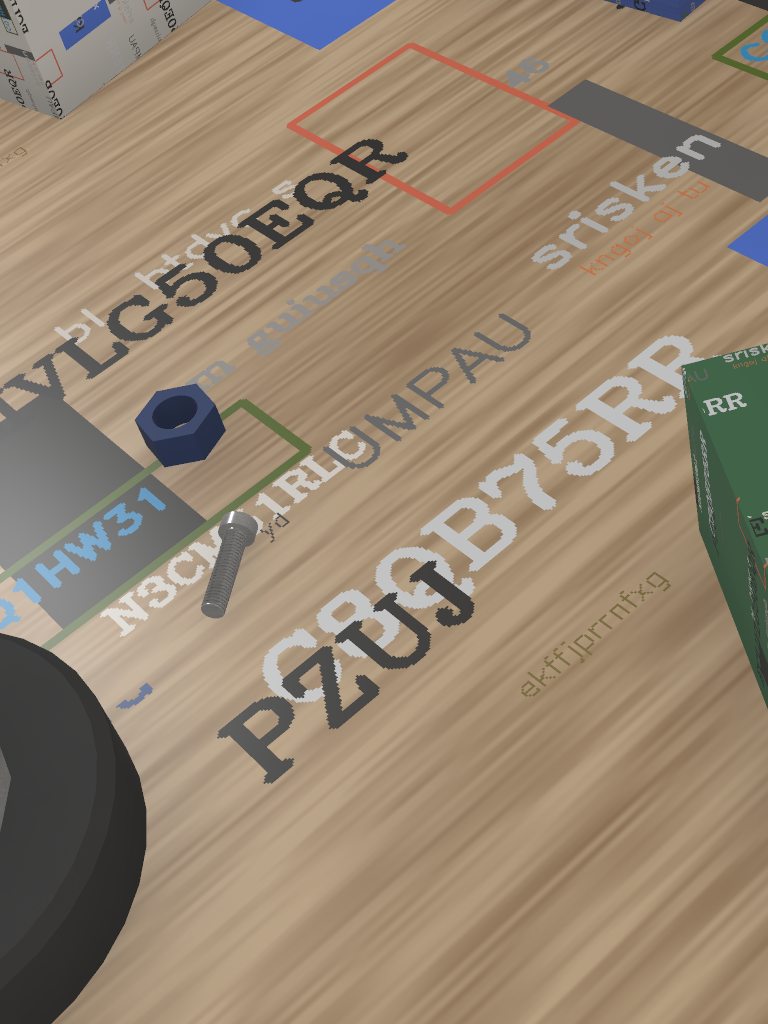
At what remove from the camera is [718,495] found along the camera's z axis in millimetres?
439

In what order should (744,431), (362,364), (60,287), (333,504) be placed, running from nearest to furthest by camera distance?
(744,431) < (333,504) < (362,364) < (60,287)

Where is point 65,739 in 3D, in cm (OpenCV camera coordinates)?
(-8.9, 6.4, 45.2)

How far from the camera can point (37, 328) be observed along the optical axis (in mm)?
640

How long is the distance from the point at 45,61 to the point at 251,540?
0.304 metres

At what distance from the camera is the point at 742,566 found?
0.429m

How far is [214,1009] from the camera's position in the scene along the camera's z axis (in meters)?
0.426

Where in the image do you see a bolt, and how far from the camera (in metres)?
[228,560], 0.520 metres

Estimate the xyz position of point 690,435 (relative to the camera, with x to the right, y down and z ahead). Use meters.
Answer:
(0.088, -0.022, 0.464)

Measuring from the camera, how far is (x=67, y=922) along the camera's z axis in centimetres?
41.9

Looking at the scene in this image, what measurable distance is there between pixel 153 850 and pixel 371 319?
226 mm

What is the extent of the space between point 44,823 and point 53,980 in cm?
4.1

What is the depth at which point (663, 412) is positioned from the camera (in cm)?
53.6

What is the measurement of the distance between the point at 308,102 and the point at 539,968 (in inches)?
16.67

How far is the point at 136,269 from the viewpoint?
25.67 inches

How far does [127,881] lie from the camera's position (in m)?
0.445

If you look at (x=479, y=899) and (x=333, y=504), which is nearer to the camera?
(x=479, y=899)
